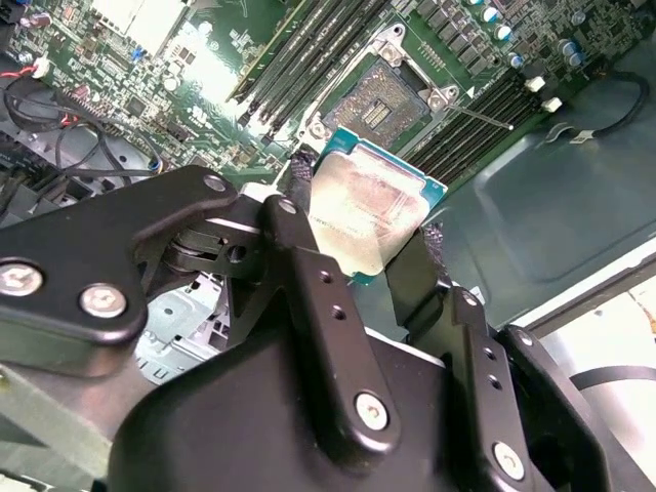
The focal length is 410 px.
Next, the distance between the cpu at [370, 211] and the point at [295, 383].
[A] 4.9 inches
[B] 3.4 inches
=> B
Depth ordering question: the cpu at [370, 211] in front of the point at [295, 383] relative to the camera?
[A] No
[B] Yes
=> A
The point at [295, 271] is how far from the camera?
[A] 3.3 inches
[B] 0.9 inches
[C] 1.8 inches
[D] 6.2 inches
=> A
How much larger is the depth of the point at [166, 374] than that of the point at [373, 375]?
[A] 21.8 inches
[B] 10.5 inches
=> B
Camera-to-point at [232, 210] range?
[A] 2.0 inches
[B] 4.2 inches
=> B
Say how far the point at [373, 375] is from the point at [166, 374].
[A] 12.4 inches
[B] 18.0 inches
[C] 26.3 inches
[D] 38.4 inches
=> A
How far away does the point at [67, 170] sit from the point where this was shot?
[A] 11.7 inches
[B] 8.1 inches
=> A
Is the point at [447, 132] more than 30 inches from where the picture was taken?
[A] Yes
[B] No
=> B
